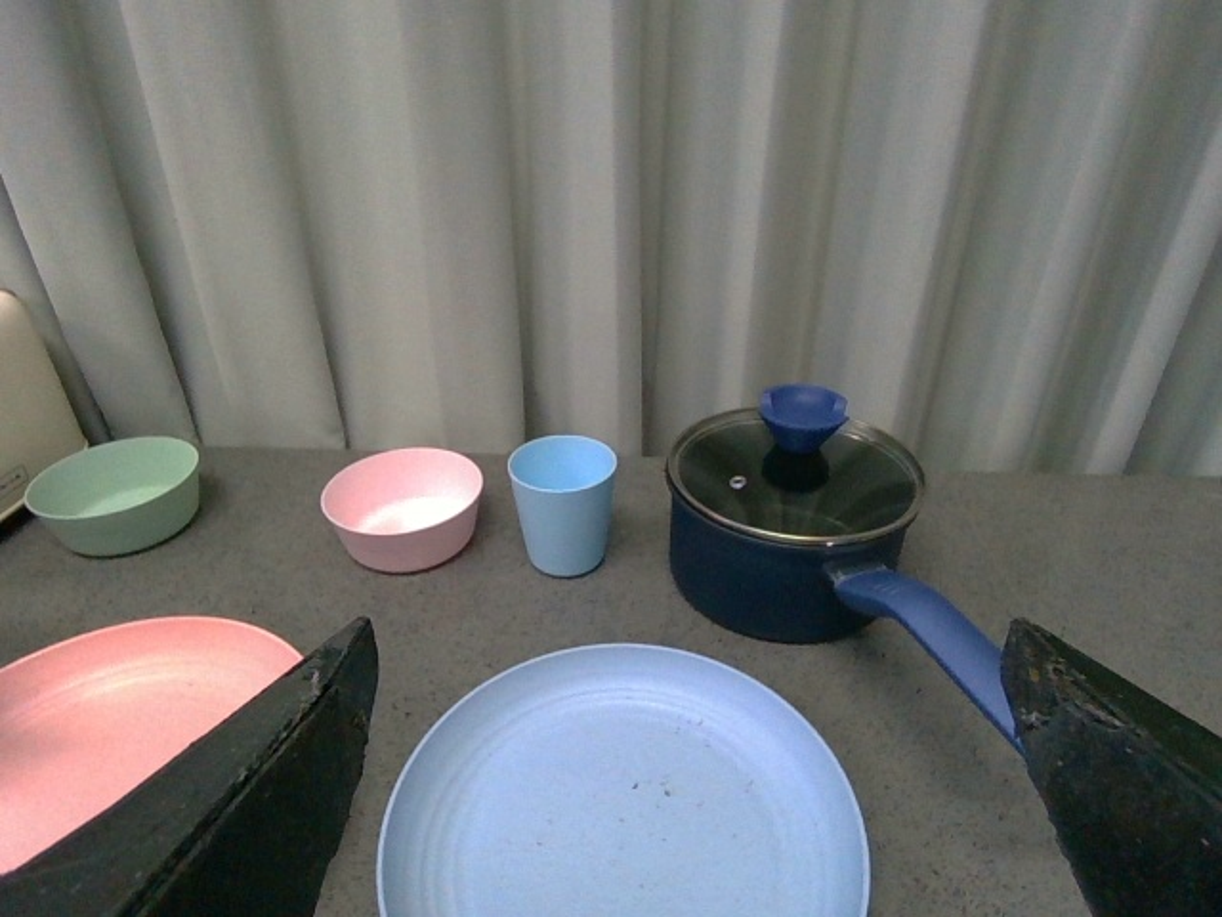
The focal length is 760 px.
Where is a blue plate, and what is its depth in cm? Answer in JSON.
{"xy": [623, 793], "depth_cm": 39.7}
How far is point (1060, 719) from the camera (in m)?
0.09
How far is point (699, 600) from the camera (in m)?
0.52
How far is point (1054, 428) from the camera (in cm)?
71.3
